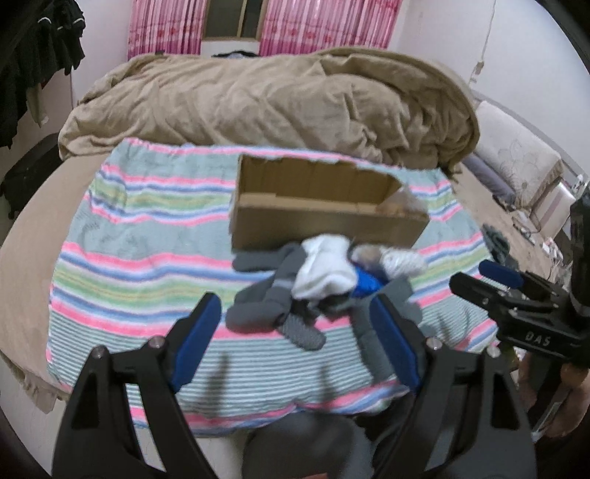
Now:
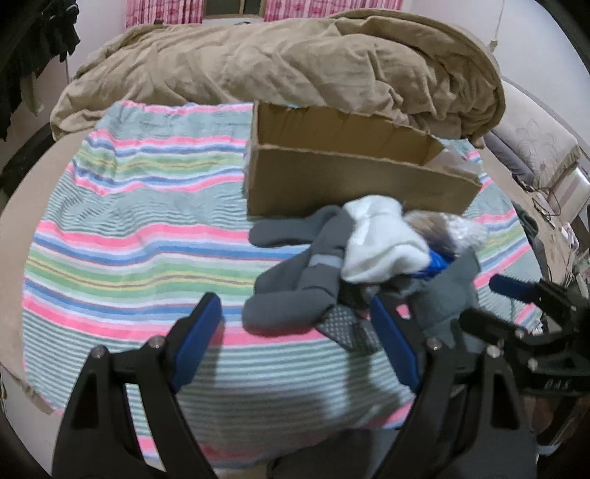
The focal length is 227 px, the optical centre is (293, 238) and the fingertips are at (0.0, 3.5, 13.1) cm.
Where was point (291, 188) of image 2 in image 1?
[263, 231]
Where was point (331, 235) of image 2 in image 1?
[288, 265]
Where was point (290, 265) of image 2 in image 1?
[260, 286]
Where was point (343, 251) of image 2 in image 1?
[295, 277]
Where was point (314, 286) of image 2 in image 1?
[273, 300]
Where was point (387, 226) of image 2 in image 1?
[326, 260]
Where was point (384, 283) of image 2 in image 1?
[322, 300]
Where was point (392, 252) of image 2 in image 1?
[325, 279]
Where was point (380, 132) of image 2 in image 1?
[345, 176]
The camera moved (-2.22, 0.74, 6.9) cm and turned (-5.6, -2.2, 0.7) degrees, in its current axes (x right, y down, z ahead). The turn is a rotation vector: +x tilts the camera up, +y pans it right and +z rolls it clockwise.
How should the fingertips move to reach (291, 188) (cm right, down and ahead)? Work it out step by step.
Same point in image 1: (263, 231)
Lens distortion: small
Corrected for the turn = (263, 231) rotated by (5.6, 2.2, -0.7) degrees = (271, 209)
Shift in y = 209 - 188 = 21 px
Pixels from centre = 209 - 238 = -29 px
Depth = (focal length * move down - pixels from centre * move ahead) / shift = (227 * 0.74 - (-29) * 6.9) / 21 = (167.98 - (-200.1)) / 21 = 368.08 / 21 = 17.5 cm
Right of the camera: about -0.1 cm
Down from the camera: about -4.0 cm
Offset = (right, down, depth) - fingertips = (-0.1, -4.0, 17.5) - (0.0, 3.5, 13.1) = (-0.1, -7.5, 4.4) cm
Between the fingers? no
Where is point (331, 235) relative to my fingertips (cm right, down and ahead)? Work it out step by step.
Same point in image 1: (288, 265)
Lens distortion: small
Corrected for the turn = (288, 265) rotated by (5.6, 2.2, -0.7) degrees = (297, 243)
Shift in x = 297 - 331 = -34 px
Pixels from centre = 297 - 293 = 4 px
Depth = (focal length * move right - pixels from centre * move ahead) / shift = (227 * (-2.22) - 4 * 6.9) / (-34) = (-503.94 - 27.6) / (-34) = -531.54 / (-34) = 15.6 cm
Right of the camera = (x - centre x) * depth / focal length = (331 - 293) * 15.6 / 227 = 2.6 cm
Down from the camera = (y - centre y) * depth / focal length = (235 - 238) * 15.6 / 227 = -0.2 cm
Offset = (right, down, depth) - fingertips = (2.6, -0.2, 15.6) - (0.0, 3.5, 13.1) = (2.6, -3.7, 2.5) cm
Between the fingers? no
